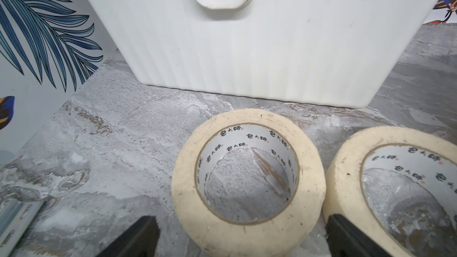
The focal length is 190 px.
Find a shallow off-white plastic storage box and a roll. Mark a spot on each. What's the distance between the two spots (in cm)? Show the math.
Shallow off-white plastic storage box: pixel (287, 33), depth ≈ 16.3 cm
Roll: pixel (257, 244), depth ≈ 11.0 cm
Gap across the image ≈ 14.4 cm
Depth gap = 16.3 - 11.0 = 5.3 cm
Straight-line distance = √(gap across the image² + depth gap²) = √(14.4² + 5.3²) = 15.3 cm
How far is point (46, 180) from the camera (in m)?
0.19
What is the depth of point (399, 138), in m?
0.15
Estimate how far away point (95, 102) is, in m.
0.26
